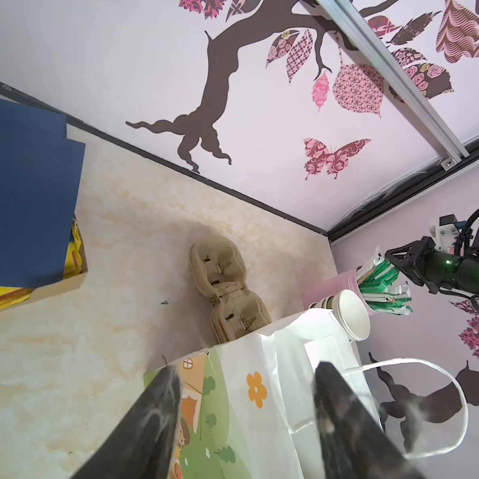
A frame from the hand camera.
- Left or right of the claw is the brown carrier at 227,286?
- left
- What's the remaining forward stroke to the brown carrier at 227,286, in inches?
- ~12.9 in
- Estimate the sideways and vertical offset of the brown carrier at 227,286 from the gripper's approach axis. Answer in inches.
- left 1.1 in; down 8.5 in
